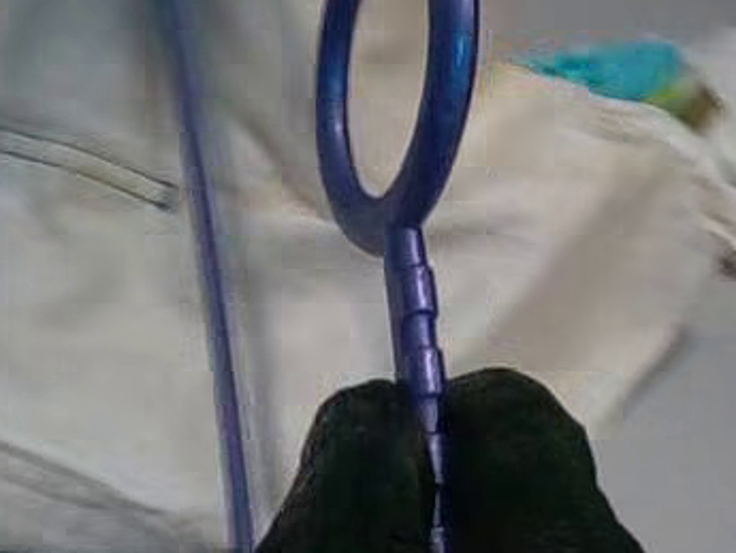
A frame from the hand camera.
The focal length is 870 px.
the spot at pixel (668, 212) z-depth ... 420 mm
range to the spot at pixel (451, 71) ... 94 mm
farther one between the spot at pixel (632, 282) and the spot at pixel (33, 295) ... the spot at pixel (632, 282)
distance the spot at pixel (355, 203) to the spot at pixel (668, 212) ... 334 mm
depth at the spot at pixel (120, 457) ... 241 mm
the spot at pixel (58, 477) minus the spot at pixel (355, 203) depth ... 115 mm
